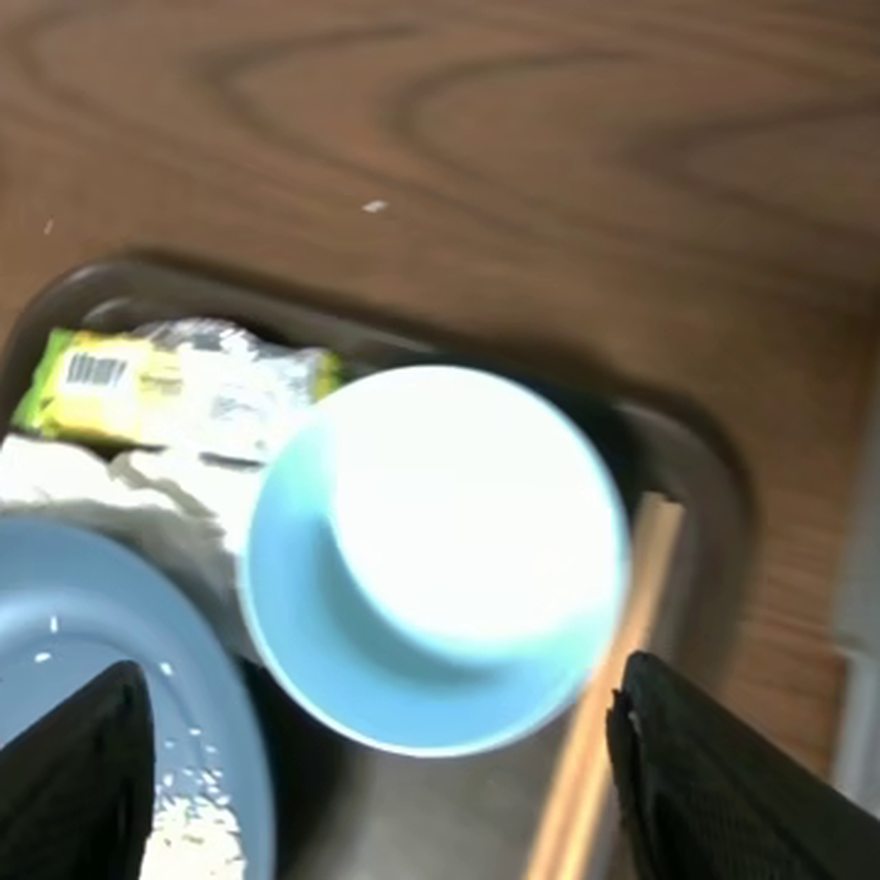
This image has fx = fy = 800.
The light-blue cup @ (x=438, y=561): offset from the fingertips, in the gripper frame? 0.024 meters right; 0.090 meters down; 0.172 meters forward
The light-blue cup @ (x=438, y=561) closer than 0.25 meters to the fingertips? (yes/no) Yes
